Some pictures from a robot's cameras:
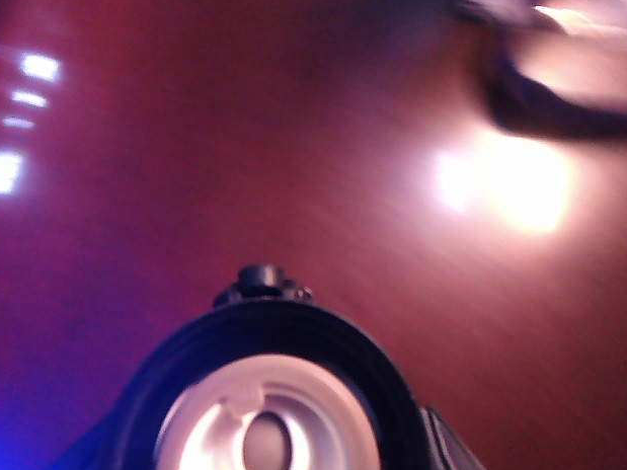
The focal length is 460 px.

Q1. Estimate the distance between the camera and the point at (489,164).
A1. I'd say 16 cm.

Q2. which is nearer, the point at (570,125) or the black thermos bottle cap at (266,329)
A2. That's the black thermos bottle cap at (266,329).

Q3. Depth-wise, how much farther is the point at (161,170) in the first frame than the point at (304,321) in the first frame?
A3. 5 cm more distance.

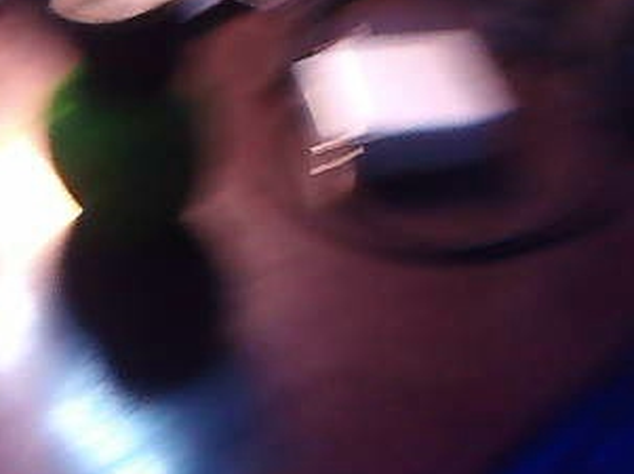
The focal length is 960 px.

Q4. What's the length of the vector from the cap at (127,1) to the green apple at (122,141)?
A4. Best guess: 6 cm.

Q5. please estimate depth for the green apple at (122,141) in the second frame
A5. About 37 cm from the camera.

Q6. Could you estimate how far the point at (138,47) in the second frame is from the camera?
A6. Approximately 36 cm.

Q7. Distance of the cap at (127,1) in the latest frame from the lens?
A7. 37 cm.

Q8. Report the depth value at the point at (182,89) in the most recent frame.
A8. Estimated at 39 cm.

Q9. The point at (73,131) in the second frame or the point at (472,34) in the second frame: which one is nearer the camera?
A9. The point at (73,131) in the second frame, it seems.

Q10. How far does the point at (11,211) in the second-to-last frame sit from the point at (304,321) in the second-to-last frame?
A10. Roughly 10 cm in a straight line.

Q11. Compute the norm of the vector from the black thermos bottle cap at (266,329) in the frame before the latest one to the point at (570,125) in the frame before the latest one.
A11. Approximately 14 cm.

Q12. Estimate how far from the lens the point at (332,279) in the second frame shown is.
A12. Looks like 41 cm.

